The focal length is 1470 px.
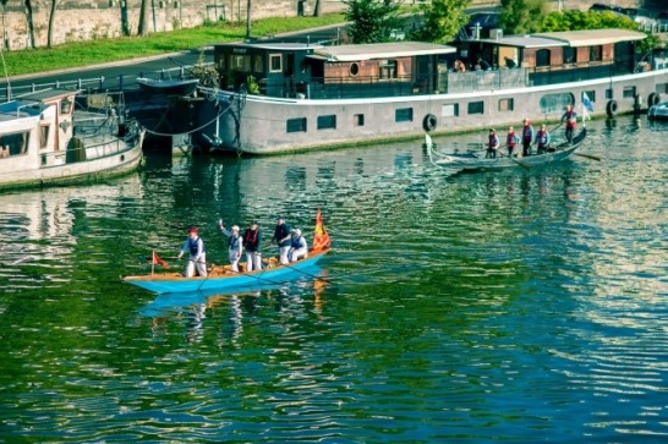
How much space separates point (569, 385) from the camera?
4414 centimetres

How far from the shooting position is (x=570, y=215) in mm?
68425

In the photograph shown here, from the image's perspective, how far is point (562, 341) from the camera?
160ft

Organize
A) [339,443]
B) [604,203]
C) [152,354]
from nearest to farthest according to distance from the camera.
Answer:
[339,443] < [152,354] < [604,203]

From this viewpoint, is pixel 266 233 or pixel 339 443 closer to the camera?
pixel 339 443

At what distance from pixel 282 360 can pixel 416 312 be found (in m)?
7.46

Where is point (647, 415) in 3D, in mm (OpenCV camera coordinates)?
(8917, 5493, 41683)

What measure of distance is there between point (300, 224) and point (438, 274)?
388 inches

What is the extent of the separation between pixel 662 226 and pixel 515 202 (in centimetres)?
829

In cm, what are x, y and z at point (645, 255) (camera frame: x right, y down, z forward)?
(1287, 137, 6062)

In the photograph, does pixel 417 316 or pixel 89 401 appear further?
pixel 417 316

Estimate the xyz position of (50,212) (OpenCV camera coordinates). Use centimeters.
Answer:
(-1302, -45, 6780)

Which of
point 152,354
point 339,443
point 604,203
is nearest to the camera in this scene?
point 339,443

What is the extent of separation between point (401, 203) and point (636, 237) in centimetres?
1229

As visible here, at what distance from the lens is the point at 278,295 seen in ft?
178

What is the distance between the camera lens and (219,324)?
166 feet

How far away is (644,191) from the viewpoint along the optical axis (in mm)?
74237

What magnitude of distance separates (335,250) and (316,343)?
42.4ft

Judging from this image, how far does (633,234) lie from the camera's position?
6452 centimetres

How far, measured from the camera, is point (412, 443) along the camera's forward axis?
3946cm

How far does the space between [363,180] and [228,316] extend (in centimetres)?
2632

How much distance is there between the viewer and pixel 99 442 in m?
39.5

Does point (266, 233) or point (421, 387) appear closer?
point (421, 387)
